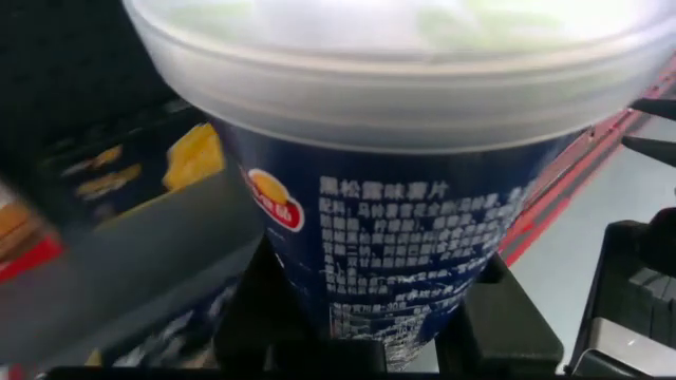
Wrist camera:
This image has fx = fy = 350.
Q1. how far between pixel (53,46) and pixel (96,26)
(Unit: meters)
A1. My estimate is 0.039 meters.

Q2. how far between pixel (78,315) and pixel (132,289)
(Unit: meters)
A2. My estimate is 0.048 meters.

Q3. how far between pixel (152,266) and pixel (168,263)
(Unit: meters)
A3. My estimate is 0.016 meters.

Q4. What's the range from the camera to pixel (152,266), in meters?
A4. 0.362 meters.

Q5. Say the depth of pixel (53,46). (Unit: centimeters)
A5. The depth is 29.5 centimeters.

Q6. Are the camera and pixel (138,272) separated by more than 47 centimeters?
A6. no

